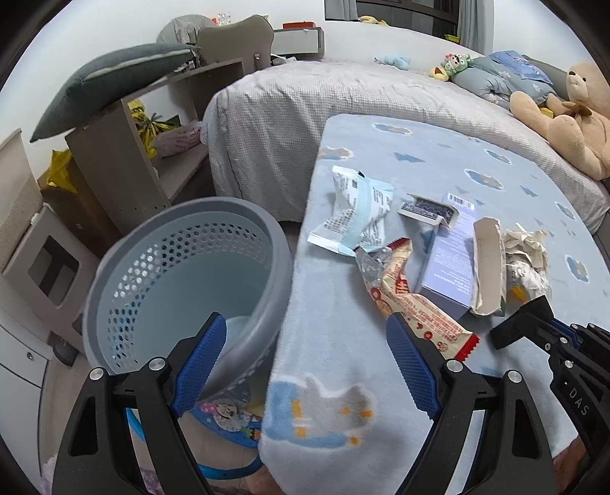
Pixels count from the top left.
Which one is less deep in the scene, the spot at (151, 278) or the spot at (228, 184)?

The spot at (151, 278)

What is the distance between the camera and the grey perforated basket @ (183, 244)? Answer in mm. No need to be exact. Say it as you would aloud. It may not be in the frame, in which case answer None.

Three hundred twenty-six millimetres

